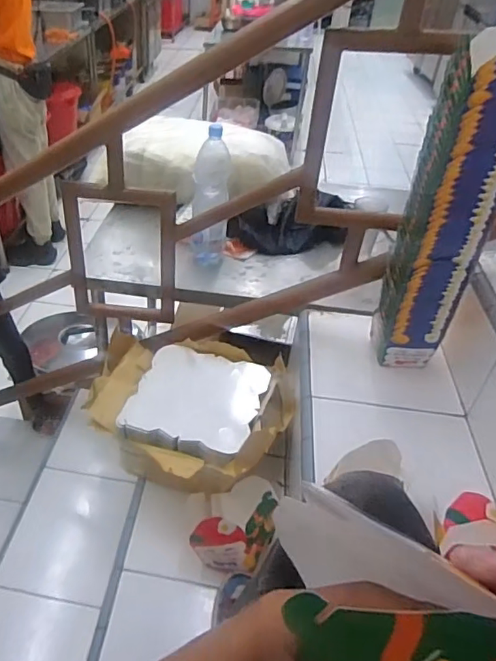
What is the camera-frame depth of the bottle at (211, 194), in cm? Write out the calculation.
Opposite edges: (214, 122), (206, 267)
Actual size across the view ≈ 35.0 cm
Apparent size = √((214 − 206)² + (267 − 122)²) = 145 px
Focal length ≈ 520 px
Distance from the camera = focal length × actual size ÷ apparent size = 520 × 35.0 ÷ 145 = 125.5 cm
